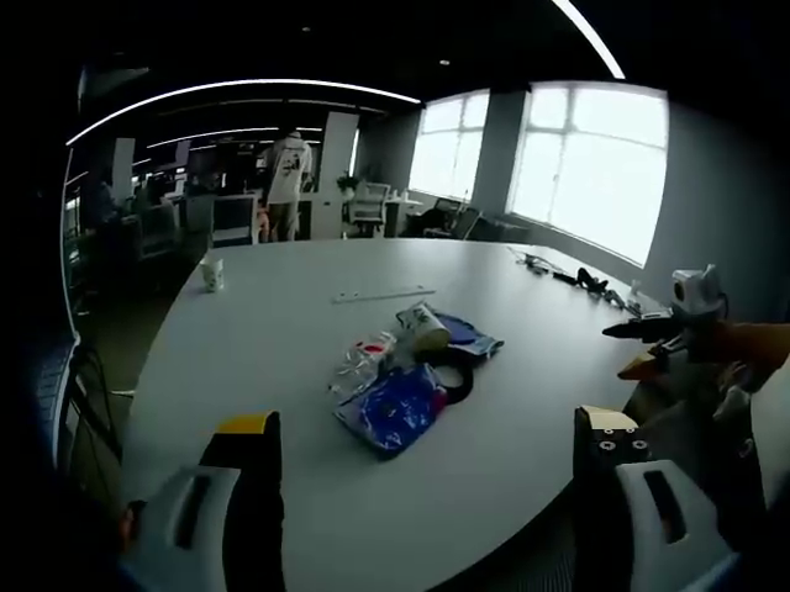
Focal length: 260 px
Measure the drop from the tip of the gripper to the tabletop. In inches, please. 7.5 inches
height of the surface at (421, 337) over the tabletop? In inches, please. 2.1 inches
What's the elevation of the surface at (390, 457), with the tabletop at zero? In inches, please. 0.0 inches
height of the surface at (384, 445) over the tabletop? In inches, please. 0.8 inches
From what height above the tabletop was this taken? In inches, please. 11.4 inches
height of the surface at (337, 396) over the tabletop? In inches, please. 0.0 inches
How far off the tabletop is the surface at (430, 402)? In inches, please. 0.8 inches
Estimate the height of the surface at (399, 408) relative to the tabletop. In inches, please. 1.0 inches
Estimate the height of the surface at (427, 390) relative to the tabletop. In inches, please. 1.1 inches
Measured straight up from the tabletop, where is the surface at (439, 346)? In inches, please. 1.0 inches
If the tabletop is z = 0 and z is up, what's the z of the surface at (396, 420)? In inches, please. 0.8 inches
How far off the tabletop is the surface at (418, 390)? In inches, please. 1.2 inches
